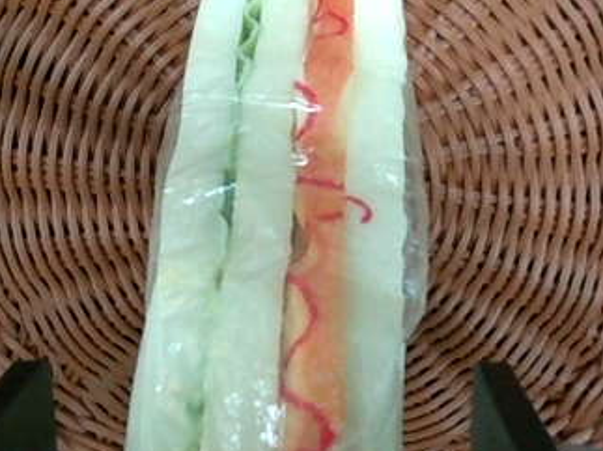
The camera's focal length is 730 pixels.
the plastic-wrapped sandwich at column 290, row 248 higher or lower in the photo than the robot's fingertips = Higher
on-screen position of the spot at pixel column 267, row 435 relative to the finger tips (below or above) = Below
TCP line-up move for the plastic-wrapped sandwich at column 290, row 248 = Right: 0.2 inches and up: 1.4 inches
